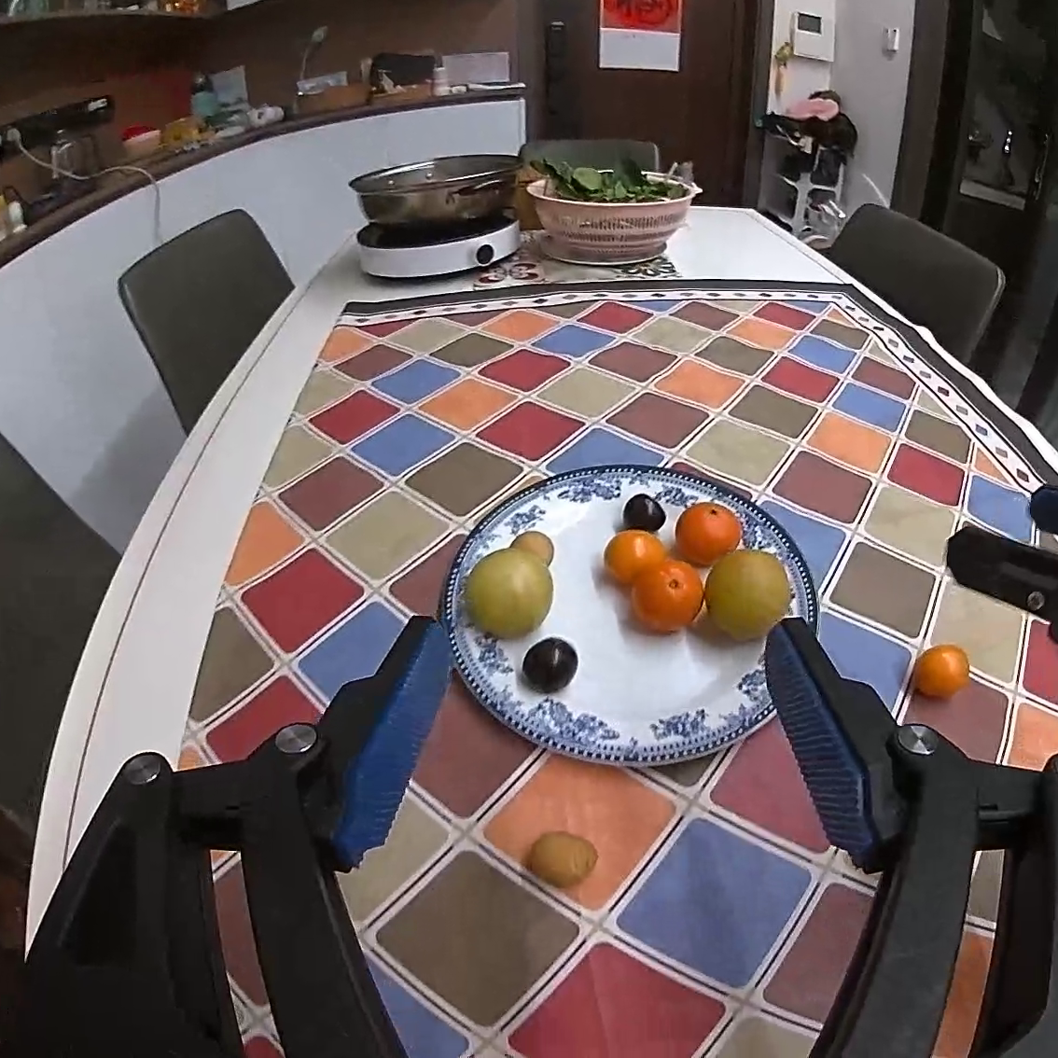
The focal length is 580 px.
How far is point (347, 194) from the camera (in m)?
1.626
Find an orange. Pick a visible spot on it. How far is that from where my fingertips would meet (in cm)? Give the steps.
Where the fingertips would meet: at (605, 629), depth ≈ 13.1 cm
Orange: at (708, 529), depth ≈ 34.4 cm
Forward = object depth − fingertip depth = 34.4 − 13.1 = 21.3 cm
Right of the fingertips ≈ 6.2 cm
Down from the fingertips ≈ -0.5 cm
Distance = √(forward² + right² + down²) = √(21.3² + 6.2² + (-0.5)²) = 22.2 cm
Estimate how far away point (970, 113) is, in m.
1.368
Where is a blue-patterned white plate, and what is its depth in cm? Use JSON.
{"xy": [647, 698], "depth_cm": 28.3}
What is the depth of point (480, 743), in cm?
26.5
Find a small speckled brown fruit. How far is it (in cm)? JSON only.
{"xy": [558, 857], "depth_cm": 20.2}
